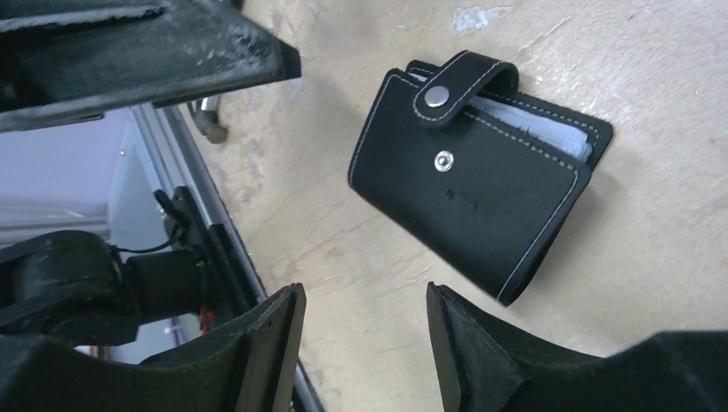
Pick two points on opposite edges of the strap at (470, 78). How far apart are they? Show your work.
Physical span ≈ 4.1 cm
Opposite edges: (413, 107), (506, 62)
Apparent span = √((506 - 413)² + (107 - 62)²) = 103 px
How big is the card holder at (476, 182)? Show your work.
Physical span ≈ 8.2 cm
Opposite edges: (419, 240), (518, 80)
Apparent span = √((518 - 419)² + (240 - 80)²) = 188 px
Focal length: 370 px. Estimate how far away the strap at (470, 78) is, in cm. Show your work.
Distance from the camera = focal length × physical span / apparent span = 370 × 4.1 / 103 = 14.7 cm
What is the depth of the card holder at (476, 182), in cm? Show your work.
Distance from the camera = focal length × physical span / apparent span = 370 × 8.2 / 188 = 16.1 cm
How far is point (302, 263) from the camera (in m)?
0.276
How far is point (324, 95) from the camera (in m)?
0.249
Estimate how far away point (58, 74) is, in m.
0.106
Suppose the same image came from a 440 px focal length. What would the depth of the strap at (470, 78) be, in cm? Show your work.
Distance from the camera = focal length × physical span / apparent span = 440 × 4.1 / 103 = 17.5 cm
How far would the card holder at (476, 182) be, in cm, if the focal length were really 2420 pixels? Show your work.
Distance from the camera = focal length × physical span / apparent span = 2420 × 8.2 / 188 = 105.6 cm
